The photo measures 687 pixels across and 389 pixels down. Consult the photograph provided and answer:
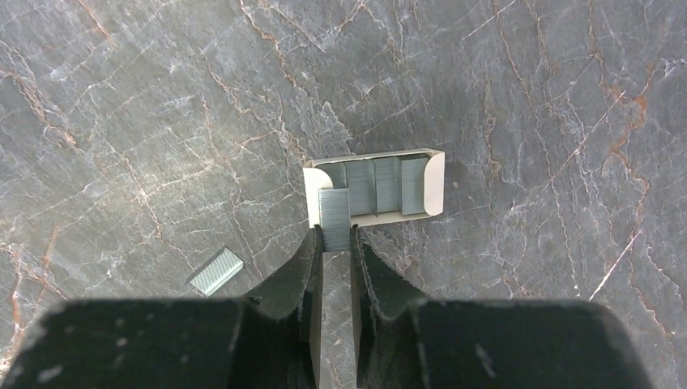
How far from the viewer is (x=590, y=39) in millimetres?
163

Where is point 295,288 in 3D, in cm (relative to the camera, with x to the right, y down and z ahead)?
(-1.1, 2.2, 8.3)

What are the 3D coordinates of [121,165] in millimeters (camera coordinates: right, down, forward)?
(-93, -13, 147)

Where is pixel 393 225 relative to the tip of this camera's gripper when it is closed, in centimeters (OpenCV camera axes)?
(2.8, -0.1, 3.0)

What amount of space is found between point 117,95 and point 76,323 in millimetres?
134

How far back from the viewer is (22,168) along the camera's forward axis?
5.55 inches

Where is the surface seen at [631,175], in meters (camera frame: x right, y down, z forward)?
(0.162, -0.011, 0.194)

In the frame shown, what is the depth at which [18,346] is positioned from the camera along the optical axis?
0.167 metres

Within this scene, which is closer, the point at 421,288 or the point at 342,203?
the point at 342,203

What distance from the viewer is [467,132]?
0.169m

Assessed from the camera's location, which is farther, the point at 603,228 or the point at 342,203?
the point at 603,228

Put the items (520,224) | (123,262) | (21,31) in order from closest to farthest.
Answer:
(21,31), (123,262), (520,224)

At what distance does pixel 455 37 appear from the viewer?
15.3 cm

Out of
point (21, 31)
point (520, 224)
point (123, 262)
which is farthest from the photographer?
point (520, 224)

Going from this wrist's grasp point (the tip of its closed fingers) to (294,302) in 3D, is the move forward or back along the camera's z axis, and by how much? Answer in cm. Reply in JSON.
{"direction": "back", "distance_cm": 7.7}

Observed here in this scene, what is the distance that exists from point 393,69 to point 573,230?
14.3 cm

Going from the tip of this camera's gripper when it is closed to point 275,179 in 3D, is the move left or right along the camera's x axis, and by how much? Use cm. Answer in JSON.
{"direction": "left", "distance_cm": 2.9}

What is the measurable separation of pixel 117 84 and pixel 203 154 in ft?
0.135

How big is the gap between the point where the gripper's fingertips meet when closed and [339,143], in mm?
42

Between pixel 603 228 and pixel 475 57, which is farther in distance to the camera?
pixel 603 228

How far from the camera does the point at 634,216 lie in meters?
0.205

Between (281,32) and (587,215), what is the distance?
19.1 cm

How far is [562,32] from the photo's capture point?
16.0 centimetres

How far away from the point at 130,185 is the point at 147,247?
3.0 cm

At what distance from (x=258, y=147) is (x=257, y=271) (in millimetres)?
63

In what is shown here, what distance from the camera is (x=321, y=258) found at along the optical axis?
11.3cm

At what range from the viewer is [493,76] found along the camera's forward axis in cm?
16.1
